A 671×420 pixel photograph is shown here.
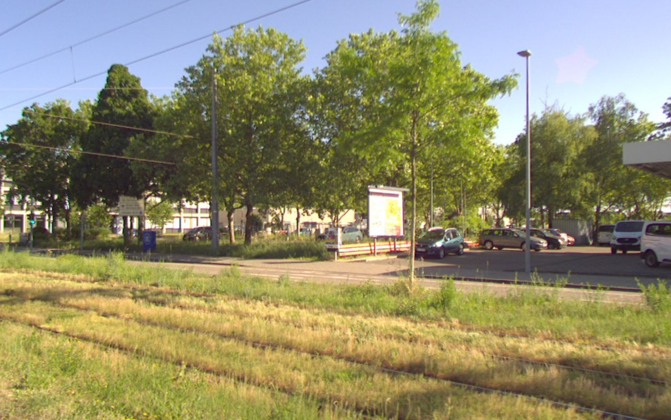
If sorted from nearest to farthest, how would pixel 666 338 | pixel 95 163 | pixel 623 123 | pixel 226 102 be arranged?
1. pixel 666 338
2. pixel 226 102
3. pixel 95 163
4. pixel 623 123

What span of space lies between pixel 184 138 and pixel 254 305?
26125mm

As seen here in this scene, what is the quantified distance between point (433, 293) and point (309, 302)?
269 centimetres

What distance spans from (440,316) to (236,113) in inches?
1348

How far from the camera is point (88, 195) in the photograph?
42099 millimetres

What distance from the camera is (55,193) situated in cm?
4964

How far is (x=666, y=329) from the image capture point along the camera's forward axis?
9578 millimetres

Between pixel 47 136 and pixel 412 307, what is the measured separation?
47489mm

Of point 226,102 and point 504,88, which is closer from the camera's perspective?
point 504,88

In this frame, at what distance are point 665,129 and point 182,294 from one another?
57703mm

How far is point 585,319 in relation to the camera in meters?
10.4

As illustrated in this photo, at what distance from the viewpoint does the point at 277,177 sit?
4011 centimetres

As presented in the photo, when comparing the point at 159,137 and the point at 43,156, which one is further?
the point at 43,156

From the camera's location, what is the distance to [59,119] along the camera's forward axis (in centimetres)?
5207

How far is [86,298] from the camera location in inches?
504

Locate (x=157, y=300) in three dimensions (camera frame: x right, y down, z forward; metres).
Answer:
(-4.18, 2.06, 13.38)

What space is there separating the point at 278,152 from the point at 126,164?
10.6 meters

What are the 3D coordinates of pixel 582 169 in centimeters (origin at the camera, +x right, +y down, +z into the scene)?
(2232, -358, 5576)

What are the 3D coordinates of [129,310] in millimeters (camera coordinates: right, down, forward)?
(-4042, 1903, 11089)

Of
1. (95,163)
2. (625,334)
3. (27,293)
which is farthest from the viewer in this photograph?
(95,163)

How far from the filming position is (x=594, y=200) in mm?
51930

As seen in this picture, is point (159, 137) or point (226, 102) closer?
point (226, 102)

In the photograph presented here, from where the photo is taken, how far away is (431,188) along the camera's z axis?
3773 centimetres
